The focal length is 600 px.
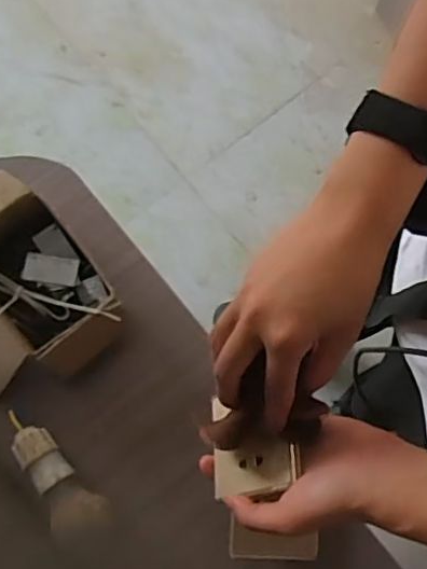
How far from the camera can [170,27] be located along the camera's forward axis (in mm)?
1729

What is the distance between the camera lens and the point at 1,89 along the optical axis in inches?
66.32

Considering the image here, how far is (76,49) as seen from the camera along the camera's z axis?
67.53 inches

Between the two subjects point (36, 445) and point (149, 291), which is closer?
point (36, 445)

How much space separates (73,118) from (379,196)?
1.409m

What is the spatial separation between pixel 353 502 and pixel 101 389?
31.4 centimetres

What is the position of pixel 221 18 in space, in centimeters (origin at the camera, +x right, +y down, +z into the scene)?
(2.4, -71.9, 174.6)

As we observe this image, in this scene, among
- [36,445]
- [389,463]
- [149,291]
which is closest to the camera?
[389,463]

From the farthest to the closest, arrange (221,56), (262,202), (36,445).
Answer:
(221,56) → (262,202) → (36,445)

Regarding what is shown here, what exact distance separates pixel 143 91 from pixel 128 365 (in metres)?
1.211

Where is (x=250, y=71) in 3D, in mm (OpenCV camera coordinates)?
(102, -569, 1706)

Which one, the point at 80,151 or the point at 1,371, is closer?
the point at 1,371

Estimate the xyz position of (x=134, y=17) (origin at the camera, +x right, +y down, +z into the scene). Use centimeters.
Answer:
(-21.3, -71.5, 173.6)

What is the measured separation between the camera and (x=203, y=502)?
0.574m

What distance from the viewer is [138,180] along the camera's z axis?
61.77 inches

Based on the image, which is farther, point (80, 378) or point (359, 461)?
point (80, 378)

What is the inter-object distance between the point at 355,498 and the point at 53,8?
1709mm

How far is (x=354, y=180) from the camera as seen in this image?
1.226ft

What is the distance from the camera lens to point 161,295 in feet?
2.080

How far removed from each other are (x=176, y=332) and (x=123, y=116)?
113.9 cm

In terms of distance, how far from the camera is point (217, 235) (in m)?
1.598

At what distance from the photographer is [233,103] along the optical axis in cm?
165.5

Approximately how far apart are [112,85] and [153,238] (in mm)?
439
